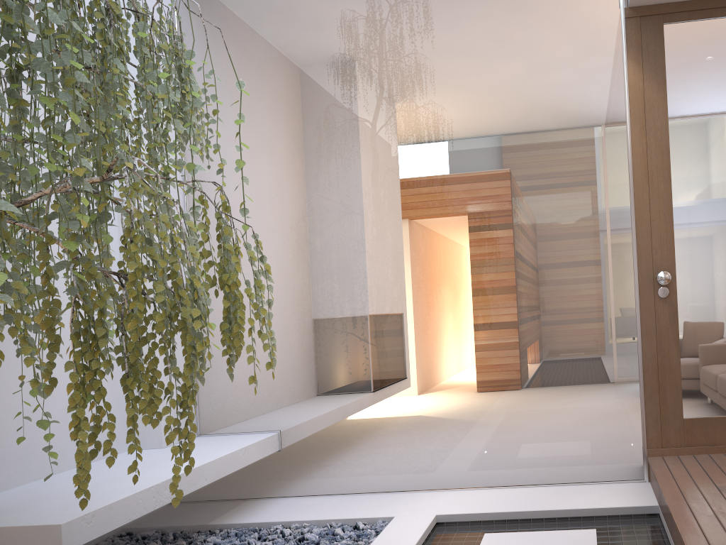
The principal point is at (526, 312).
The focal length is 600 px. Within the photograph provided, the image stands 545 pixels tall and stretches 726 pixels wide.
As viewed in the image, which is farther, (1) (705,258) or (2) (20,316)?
(1) (705,258)

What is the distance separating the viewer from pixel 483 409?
3357 millimetres

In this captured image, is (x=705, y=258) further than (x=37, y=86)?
Yes

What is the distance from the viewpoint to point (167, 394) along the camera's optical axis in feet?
4.59

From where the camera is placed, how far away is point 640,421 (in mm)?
3285

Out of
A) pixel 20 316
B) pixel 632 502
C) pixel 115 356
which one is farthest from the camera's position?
pixel 115 356

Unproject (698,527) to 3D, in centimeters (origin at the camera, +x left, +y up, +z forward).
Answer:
(-64, -80, 222)

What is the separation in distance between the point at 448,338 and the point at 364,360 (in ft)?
1.64

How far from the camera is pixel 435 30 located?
11.0 feet

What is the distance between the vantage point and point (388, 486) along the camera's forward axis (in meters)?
3.41

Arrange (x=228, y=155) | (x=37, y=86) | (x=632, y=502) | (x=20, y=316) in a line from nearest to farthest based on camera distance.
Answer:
(x=20, y=316), (x=37, y=86), (x=632, y=502), (x=228, y=155)

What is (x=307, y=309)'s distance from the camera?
3436 millimetres

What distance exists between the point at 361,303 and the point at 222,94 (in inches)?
58.3

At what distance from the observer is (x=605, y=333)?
329 cm

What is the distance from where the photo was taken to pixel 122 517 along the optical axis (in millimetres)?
2272

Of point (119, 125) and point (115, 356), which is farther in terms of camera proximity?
point (115, 356)

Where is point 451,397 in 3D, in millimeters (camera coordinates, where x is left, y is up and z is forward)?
(437, -476, 3371)

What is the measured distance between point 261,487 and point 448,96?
248 cm

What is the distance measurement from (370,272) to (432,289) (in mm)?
376

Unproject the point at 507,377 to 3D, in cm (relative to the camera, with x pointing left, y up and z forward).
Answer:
(13, -36, 334)

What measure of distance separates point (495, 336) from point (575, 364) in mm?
473

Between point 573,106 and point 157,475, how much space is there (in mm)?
2695

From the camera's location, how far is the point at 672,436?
327cm
